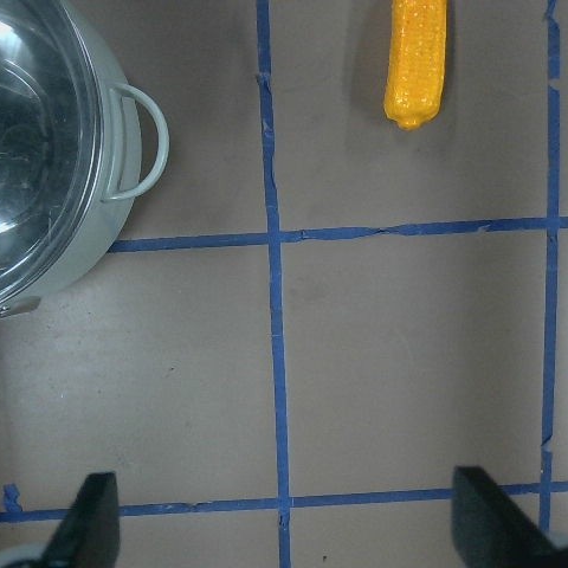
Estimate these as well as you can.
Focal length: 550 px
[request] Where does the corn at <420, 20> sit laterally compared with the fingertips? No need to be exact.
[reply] right: 121 mm
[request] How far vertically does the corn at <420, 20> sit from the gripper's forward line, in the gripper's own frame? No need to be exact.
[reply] up: 231 mm
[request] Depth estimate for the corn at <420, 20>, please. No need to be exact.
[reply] 407 mm
